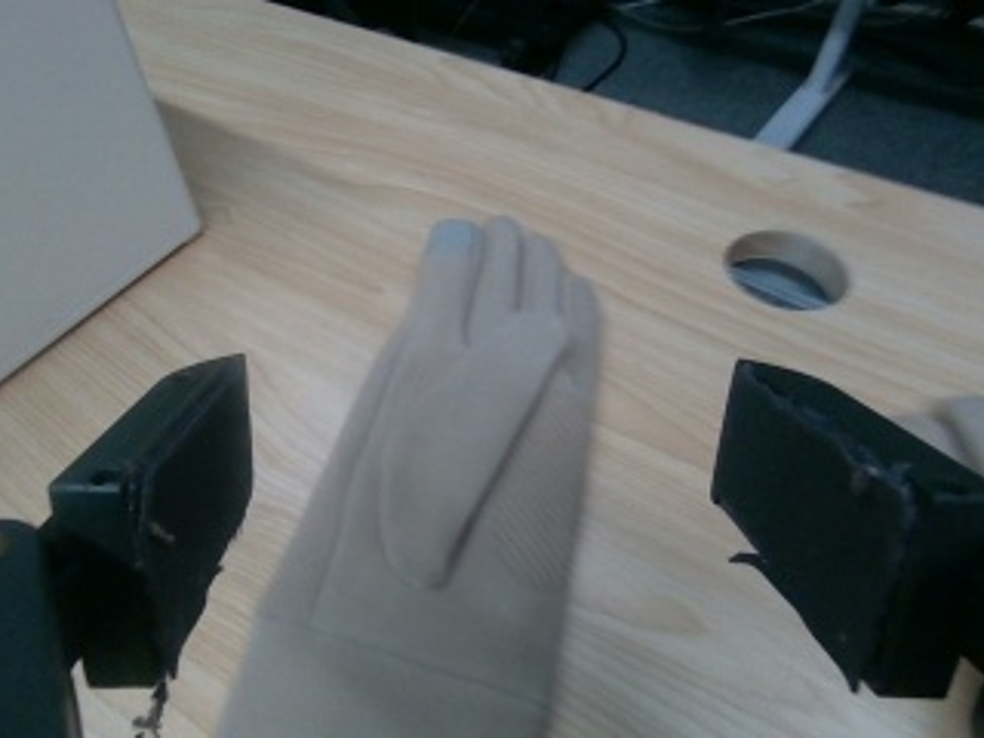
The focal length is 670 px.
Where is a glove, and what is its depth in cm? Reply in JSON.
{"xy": [407, 634], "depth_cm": 19.1}
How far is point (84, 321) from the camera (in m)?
0.290
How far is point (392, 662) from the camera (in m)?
0.186
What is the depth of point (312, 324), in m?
0.282
